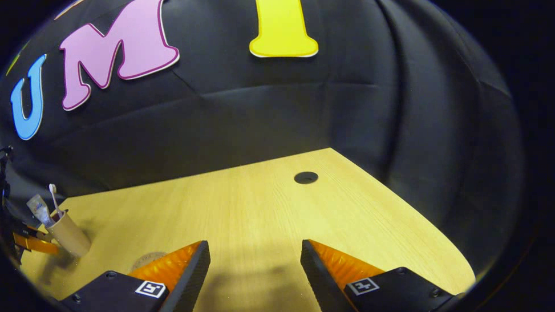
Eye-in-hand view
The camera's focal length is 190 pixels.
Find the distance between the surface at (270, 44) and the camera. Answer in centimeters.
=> 33.8
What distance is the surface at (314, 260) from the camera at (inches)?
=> 4.2
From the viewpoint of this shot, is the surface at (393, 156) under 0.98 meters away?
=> yes
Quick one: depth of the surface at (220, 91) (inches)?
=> 14.3
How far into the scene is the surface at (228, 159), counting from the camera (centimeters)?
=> 45.7
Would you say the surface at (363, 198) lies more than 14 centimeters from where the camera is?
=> yes
